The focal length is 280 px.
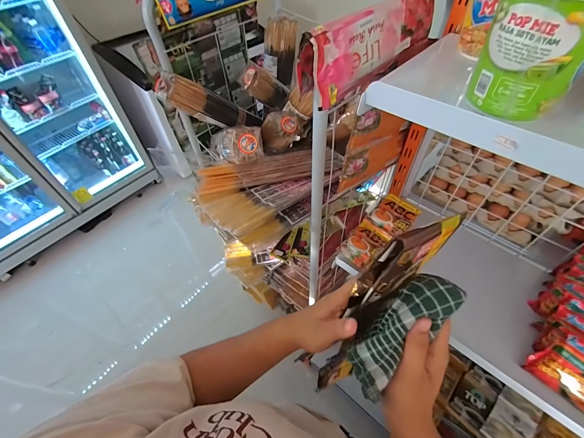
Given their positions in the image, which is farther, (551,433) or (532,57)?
(551,433)

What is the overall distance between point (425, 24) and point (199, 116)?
494 millimetres

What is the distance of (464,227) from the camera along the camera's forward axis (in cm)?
71.2

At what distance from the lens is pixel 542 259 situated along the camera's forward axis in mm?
719

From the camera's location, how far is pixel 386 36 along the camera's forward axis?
37.5cm

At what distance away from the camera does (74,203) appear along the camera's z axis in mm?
1741

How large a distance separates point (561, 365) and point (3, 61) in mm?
2197

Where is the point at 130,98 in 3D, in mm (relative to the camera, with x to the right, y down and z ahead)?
(-1005, -750, 1727)

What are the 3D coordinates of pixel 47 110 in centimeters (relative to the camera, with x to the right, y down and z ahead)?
(-130.1, -57.9, 147.8)

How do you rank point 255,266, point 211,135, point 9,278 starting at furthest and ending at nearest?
1. point 9,278
2. point 255,266
3. point 211,135

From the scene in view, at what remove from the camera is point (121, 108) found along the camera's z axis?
174.3 centimetres

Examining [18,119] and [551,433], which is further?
[18,119]

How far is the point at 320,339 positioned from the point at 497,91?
1.028ft

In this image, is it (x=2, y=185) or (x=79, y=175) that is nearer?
(x=2, y=185)

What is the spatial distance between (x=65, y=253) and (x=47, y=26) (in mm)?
1326

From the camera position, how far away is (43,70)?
4.643 ft

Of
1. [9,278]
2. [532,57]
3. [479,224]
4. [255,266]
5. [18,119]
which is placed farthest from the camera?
[9,278]

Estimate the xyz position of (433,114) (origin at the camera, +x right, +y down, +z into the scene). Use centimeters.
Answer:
(16.1, -11.9, 31.7)

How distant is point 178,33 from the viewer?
62.4 centimetres

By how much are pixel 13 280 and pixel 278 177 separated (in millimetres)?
2090

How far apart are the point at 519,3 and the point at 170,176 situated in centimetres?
217.8

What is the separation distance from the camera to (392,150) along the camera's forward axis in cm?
65.3

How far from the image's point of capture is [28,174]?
157.2 centimetres
